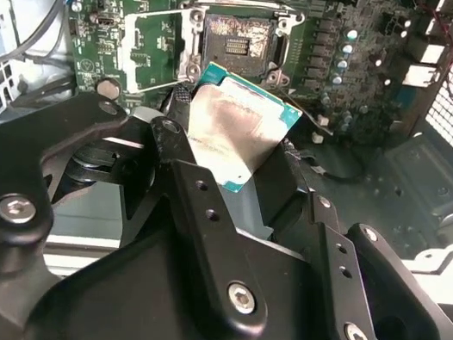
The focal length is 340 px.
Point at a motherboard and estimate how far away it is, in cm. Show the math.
Position in the image: (316, 22)
Edges: (73, 44), (446, 44)
Span in pixels = 446 - 73 = 373 px
True span ≈ 30.4 cm
Distance from the camera = focal length × true span / span in pixels = 340 × 30.4 / 373 = 27.7 cm
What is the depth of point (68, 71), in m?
0.327
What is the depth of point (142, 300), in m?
0.061
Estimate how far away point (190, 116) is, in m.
0.139
